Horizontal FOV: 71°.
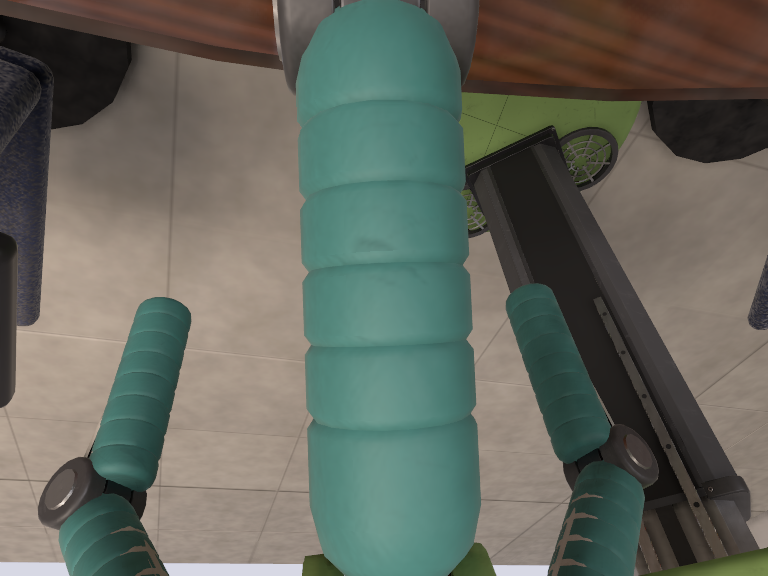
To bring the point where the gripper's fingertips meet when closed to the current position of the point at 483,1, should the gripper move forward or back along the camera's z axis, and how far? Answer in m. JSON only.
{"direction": "forward", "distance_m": 0.173}

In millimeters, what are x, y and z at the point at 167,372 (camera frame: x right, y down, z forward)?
(-51, 20, 128)

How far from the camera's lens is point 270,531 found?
2.807 metres

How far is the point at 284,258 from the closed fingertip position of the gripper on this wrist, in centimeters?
132.7

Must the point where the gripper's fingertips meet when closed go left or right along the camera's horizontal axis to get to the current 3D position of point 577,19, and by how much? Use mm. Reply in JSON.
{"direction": "right", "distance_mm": 120}

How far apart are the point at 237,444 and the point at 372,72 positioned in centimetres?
225.1

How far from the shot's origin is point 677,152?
125.4 centimetres

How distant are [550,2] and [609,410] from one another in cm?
45.6

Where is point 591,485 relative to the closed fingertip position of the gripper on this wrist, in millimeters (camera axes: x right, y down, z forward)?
(51, 57, -18)

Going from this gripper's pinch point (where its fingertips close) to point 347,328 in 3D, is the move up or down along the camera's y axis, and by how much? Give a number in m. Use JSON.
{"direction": "down", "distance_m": 0.019}

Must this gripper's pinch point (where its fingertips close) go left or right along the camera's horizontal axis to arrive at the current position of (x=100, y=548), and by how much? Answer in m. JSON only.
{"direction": "left", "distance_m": 0.043}

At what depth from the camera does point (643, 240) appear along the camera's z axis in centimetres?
149.8

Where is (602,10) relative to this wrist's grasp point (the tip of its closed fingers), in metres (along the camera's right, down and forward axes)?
(0.134, -0.144, 0.182)

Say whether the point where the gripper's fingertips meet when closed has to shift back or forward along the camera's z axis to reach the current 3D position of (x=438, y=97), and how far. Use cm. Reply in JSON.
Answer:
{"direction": "back", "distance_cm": 8.9}

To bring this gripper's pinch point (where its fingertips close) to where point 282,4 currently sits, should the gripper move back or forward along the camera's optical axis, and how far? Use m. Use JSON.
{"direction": "back", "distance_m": 0.089}

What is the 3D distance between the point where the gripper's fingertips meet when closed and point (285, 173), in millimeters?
1158

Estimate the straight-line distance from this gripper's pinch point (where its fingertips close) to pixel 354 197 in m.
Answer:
0.091

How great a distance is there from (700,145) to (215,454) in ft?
6.395

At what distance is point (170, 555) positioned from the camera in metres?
2.933

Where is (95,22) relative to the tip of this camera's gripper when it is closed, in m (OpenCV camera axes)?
(-0.153, -0.131, 0.171)
